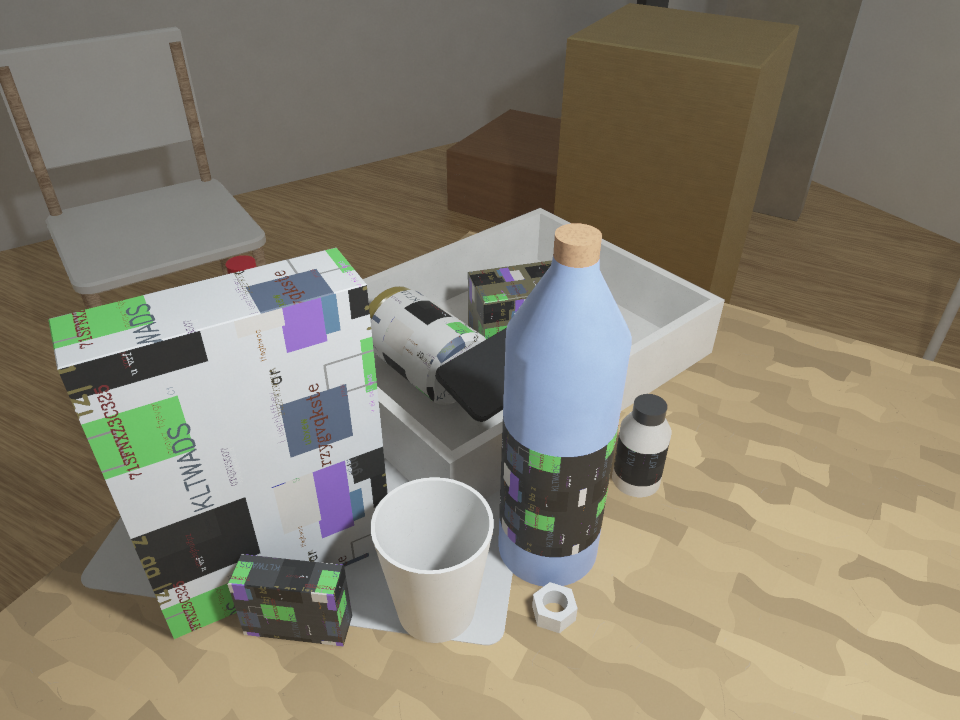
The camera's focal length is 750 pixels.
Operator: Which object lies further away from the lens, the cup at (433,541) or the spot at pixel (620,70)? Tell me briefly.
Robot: I'd go with the spot at pixel (620,70).
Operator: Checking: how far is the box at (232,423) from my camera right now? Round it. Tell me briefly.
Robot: Looks like 0.51 m.
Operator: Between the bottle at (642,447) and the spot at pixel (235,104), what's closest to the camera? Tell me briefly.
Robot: It's the bottle at (642,447).
